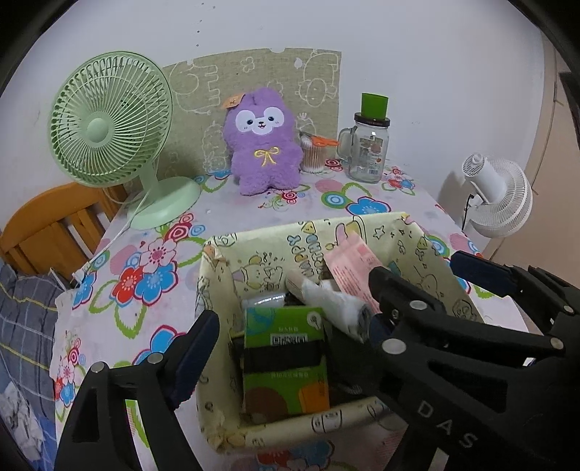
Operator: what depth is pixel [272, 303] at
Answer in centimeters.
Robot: 23.3 centimeters
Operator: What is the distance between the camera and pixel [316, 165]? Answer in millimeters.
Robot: 457 millimeters
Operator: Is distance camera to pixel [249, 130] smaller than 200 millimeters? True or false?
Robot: false
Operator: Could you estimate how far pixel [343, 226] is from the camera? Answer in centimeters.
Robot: 19.6 centimeters
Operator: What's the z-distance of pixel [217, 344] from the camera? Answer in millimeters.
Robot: 132 millimeters
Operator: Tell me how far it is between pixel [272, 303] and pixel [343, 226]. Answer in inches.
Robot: 4.3 inches
